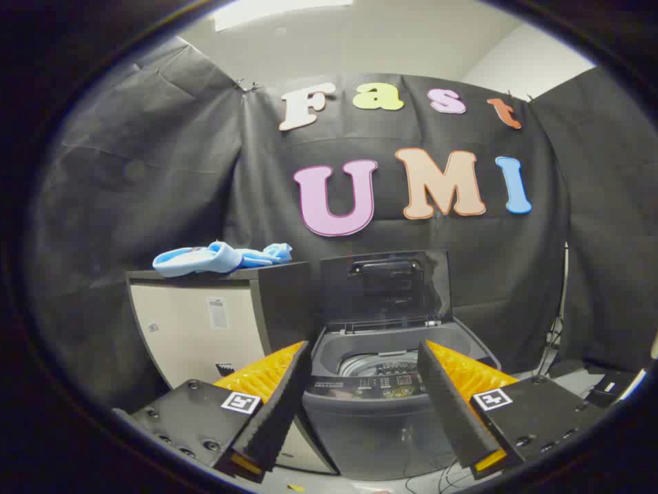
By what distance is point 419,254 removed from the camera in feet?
1.800

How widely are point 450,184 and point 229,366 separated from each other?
0.891 meters

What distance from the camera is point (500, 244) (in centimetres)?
67.6

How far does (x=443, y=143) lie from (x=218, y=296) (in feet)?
3.030

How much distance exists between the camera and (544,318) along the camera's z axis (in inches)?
24.07

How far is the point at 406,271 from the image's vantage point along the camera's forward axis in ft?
1.798

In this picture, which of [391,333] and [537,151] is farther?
[537,151]

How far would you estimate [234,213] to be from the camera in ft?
2.837

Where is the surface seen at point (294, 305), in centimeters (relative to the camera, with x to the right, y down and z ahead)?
(-7.4, 13.5, 44.2)

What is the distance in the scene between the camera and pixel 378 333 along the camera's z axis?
21.05 inches

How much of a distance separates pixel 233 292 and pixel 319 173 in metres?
0.648

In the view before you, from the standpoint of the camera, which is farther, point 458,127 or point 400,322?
point 458,127

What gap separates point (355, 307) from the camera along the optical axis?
0.574 m

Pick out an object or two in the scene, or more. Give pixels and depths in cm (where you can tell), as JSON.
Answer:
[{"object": "drum", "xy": [380, 365], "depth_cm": 49.8}, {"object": "light blue garment", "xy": [219, 257], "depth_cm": 29.5}, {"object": "cabinet", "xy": [212, 322], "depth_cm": 31.1}, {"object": "small grey top-loading washing machine", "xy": [370, 405]}]

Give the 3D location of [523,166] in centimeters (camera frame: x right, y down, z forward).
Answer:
(82.2, -43.2, 64.6)

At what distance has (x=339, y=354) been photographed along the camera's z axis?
20.55 inches

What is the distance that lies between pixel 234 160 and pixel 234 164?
0.077 ft
